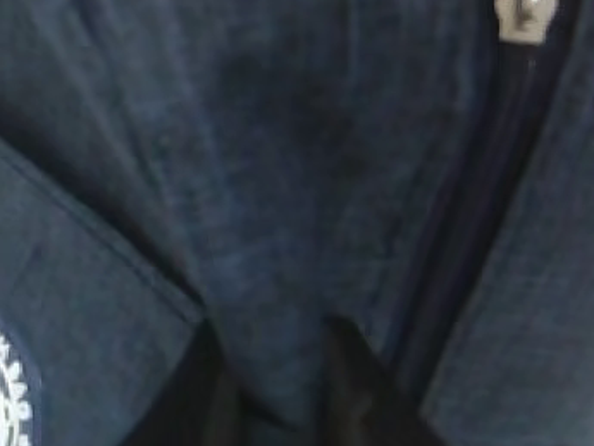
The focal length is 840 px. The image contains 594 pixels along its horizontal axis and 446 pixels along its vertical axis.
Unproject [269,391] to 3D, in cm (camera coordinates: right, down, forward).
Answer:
(-0.3, 2.0, 10.4)

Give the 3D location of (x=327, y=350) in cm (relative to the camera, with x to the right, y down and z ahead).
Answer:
(0.4, 1.6, 10.6)

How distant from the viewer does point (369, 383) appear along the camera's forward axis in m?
0.10

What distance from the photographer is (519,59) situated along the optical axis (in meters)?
0.12

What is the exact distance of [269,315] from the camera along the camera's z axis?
4.12 inches

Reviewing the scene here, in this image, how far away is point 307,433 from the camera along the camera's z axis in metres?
0.11

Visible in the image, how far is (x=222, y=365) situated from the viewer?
0.342 ft

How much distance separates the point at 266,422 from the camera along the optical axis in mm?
104

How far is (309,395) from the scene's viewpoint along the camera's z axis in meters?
0.11

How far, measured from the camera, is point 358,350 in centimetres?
11.0

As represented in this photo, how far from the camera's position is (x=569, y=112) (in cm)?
11.7
